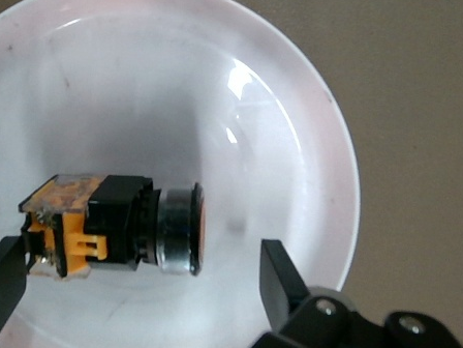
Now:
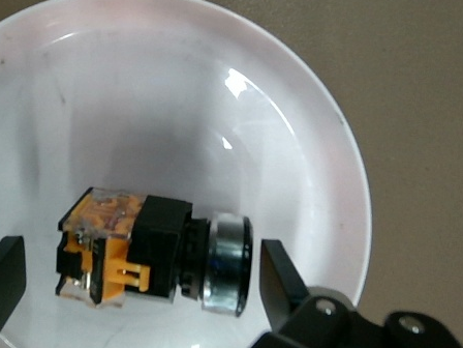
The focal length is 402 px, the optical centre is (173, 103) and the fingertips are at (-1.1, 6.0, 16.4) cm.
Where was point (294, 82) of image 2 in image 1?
[285, 64]
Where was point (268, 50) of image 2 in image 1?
[261, 34]
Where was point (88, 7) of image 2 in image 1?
out of view
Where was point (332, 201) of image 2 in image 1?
[323, 177]
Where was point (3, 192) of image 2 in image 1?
[12, 171]
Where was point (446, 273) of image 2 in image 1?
[435, 248]
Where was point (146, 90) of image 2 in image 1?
[145, 74]
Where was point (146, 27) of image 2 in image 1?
[144, 13]
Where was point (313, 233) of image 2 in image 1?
[305, 209]
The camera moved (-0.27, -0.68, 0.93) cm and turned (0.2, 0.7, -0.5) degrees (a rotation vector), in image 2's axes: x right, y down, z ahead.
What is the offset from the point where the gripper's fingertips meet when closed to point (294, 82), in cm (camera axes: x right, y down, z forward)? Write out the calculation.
Match in image 1: (285, 64)
Lens distortion: small
Corrected for the turn = (285, 64) rotated by (-0.2, -0.7, 0.5) degrees = (280, 66)
Disparity in y = 66 − 82 = -16 px
Pixels from centre = 66 − 103 = -37 px
Depth = (focal length × move down − pixels from centre × move ahead) / disparity = (402 × (-0.68) − (-37) × 0.93) / (-16) = (-273.36 − (-34.41)) / (-16) = -238.95 / (-16) = 14.9 cm
Right of the camera = (x − centre x) × depth / focal length = (294 − 173) × 14.9 / 402 = 4.5 cm
Down from the camera = (y − centre y) × depth / focal length = (82 − 103) × 14.9 / 402 = -0.8 cm
Offset = (right, down, depth) − fingertips = (4.5, -0.8, 14.9) − (-1.1, 6.0, 16.4) = (5.6, -6.8, -1.5) cm
Between the fingers? no
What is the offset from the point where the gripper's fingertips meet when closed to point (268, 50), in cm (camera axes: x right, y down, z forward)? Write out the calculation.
Match in image 1: (261, 34)
Lens distortion: small
Corrected for the turn = (261, 34) rotated by (-0.2, -0.7, 0.5) degrees = (256, 36)
Disparity in y = 36 − 50 = -14 px
Pixels from centre = 36 − 103 = -67 px
Depth = (focal length × move down − pixels from centre × move ahead) / disparity = (402 × (-0.68) − (-67) × 0.93) / (-14) = (-273.36 − (-62.31)) / (-14) = -211.05 / (-14) = 15.1 cm
Right of the camera = (x − centre x) × depth / focal length = (268 − 173) × 15.1 / 402 = 3.6 cm
Down from the camera = (y − centre y) × depth / focal length = (50 − 103) × 15.1 / 402 = -2.0 cm
Offset = (right, down, depth) − fingertips = (3.6, -2.0, 15.1) − (-1.1, 6.0, 16.4) = (4.7, -8.0, -1.3) cm
Between the fingers? no
